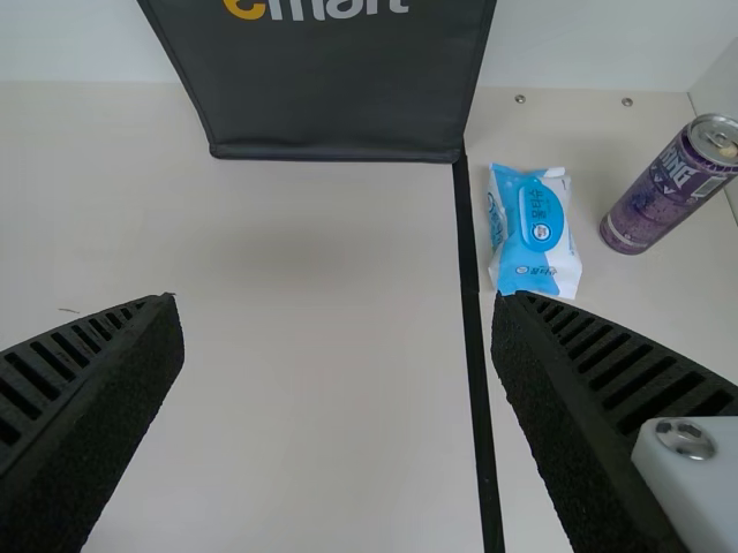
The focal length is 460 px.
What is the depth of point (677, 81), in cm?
58.8
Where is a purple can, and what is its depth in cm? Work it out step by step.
Position in the image: (671, 186)
Edge pixels: (653, 160), (694, 210)
Span in pixels = √((694 - 653)² + (210 - 160)²) = 65 px
Real span ≈ 5.8 cm
Depth = focal length · real span / span in pixels = 460 · 5.8 / 65 = 41.0 cm
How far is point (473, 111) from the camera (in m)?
0.580
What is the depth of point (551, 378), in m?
0.081
